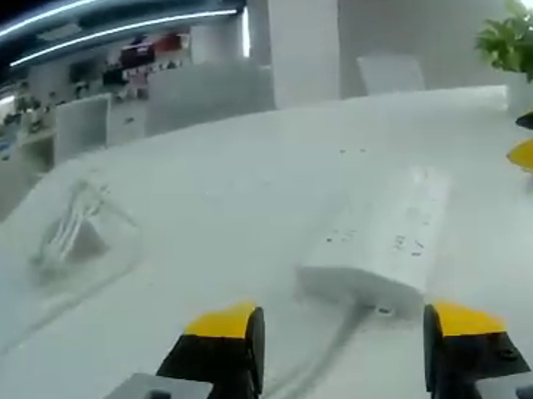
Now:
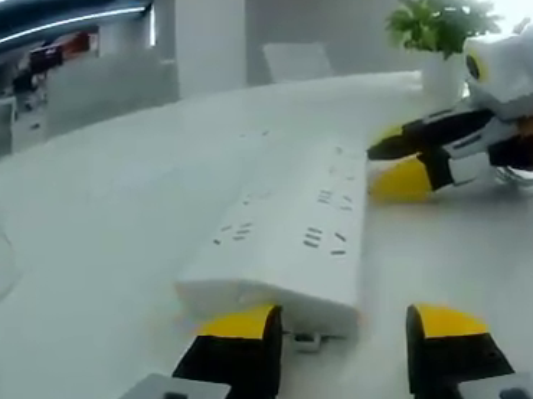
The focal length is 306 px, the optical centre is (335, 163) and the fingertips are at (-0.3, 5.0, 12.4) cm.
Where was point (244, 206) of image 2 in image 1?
[348, 214]
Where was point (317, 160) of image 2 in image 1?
[408, 178]
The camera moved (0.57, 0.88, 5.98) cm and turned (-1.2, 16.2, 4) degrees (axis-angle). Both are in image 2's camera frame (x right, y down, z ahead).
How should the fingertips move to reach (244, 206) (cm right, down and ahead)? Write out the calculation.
In image 1: (348, 214)
Lens distortion: too large to triangulate
Estimated depth ≈ 16.4 cm
Right of the camera ≈ -5.1 cm
Down from the camera ≈ 2.4 cm
Offset = (right, down, depth) − fingertips = (-5.1, 2.4, 16.4) − (-0.3, 5.0, 12.4) = (-4.8, -2.6, 4.0) cm
Between the fingers? no
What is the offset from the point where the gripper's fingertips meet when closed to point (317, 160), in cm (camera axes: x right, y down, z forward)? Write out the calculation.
In image 1: (408, 178)
Lens distortion: small
With the camera's turn undone = (408, 178) rotated by (1.2, -16.2, -4) degrees = (321, 169)
Shift in y = 169 − 160 = 9 px, too small to triangulate
Estimated depth ≈ 22.6 cm
Right of the camera = (x − centre x) × depth ÷ focal length = (317 − 335) × 22.6 ÷ 306 = -1.3 cm
Down from the camera = (y − centre y) × depth ÷ focal length = (160 − 163) × 22.6 ÷ 306 = -0.2 cm
Offset = (right, down, depth) − fingertips = (-1.3, -0.2, 22.6) − (-0.3, 5.0, 12.4) = (-1.0, -5.2, 10.2) cm
Between the fingers? no
